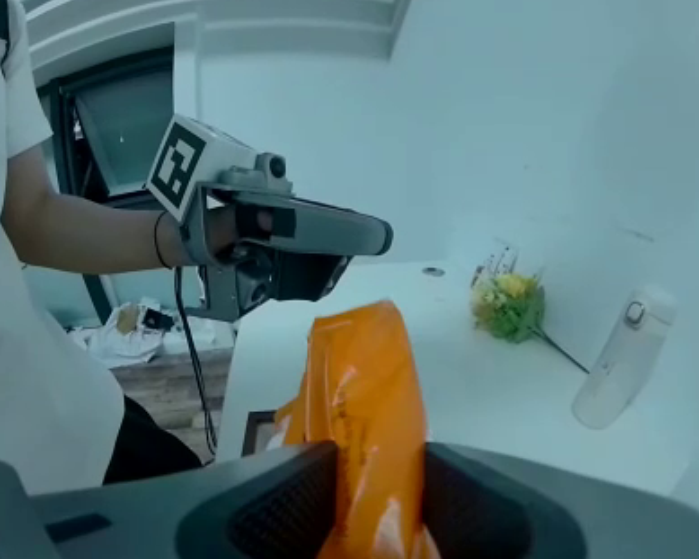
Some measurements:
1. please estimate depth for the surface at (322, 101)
Maybe 116.0 cm.
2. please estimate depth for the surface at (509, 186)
Maybe 53.6 cm.
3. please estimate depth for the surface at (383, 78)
Maybe 113.7 cm.
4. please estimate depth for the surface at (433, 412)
Maybe 32.0 cm.
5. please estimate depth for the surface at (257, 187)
Maybe 19.1 cm.
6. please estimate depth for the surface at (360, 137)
Maybe 122.3 cm.
